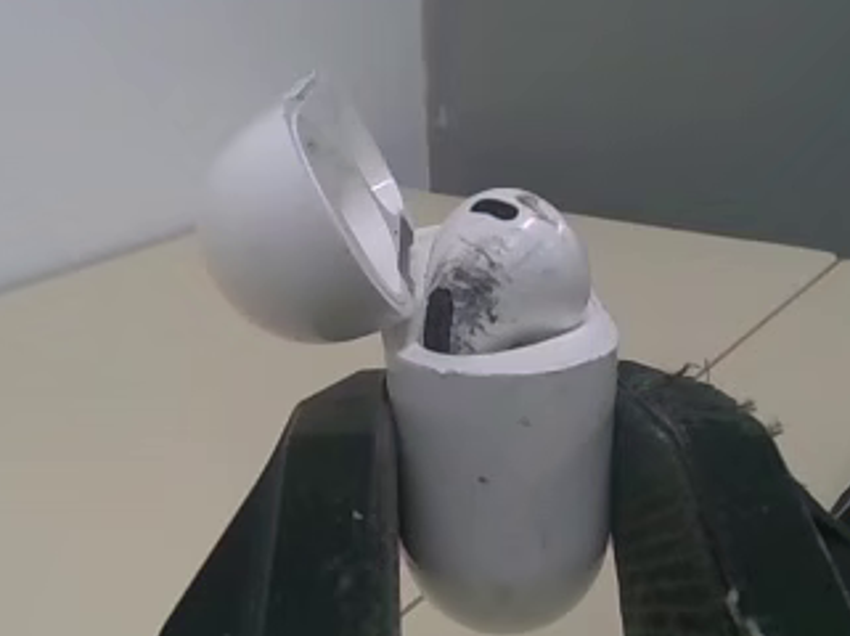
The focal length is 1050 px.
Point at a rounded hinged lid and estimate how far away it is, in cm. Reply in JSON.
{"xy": [287, 210], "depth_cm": 7.8}
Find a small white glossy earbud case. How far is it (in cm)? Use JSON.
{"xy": [499, 473], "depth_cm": 8.1}
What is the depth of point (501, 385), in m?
0.078
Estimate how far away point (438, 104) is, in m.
0.905
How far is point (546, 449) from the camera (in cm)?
8.1
